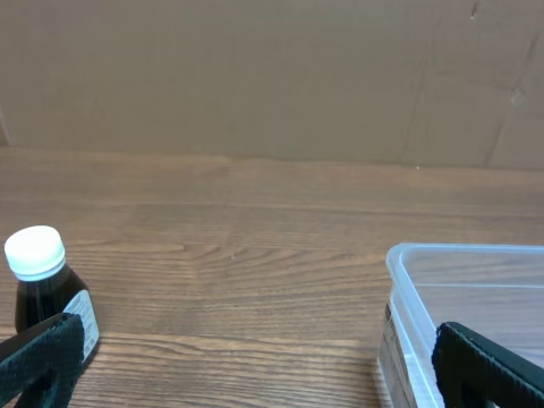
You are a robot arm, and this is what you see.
### Please compute the straight-line distance between the surface at 74,282 and the surface at 179,333.
about 4 in

### How much further from the lens than the surface at 74,282 is the surface at 179,333?
about 2 in

### Is the surface at 438,34 out past 41 in from the camera? Answer yes or no.
no

### What's the depth of the surface at 292,372 in this frame?
about 11 in

